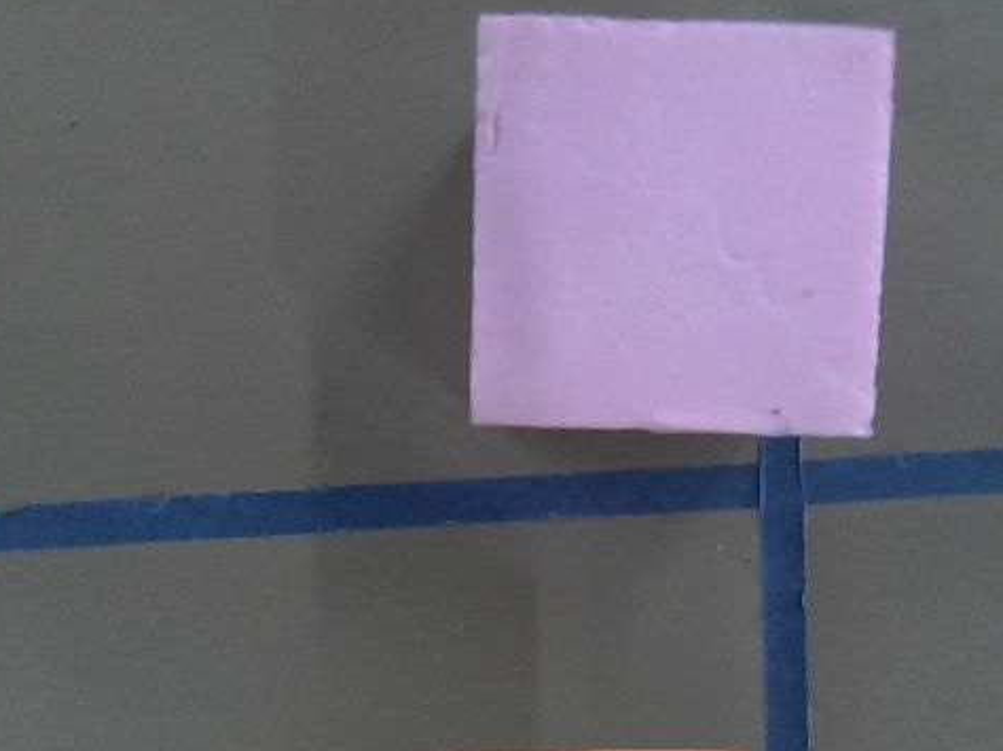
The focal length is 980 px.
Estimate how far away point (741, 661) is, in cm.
21.8
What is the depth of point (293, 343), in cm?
20.5
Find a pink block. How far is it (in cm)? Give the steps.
Position in the image: (680, 240)
Edge pixels: (672, 431), (686, 21)
Size in the image = √((686 − 672)² + (431 − 21)²) = 410 px
Real size ≈ 6.0 cm
Depth = focal length × real size / size in the image = 980 × 6.0 / 410 = 14.3 cm
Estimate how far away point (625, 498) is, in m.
0.212
